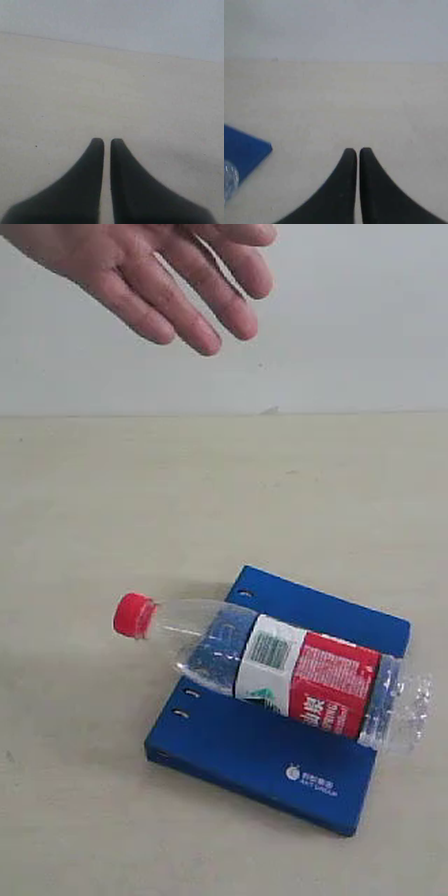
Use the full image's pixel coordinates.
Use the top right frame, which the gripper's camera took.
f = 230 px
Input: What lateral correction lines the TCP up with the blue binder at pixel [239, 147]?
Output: left: 0.19 meters
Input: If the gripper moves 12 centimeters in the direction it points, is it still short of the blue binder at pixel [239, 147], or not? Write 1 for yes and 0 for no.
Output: 1
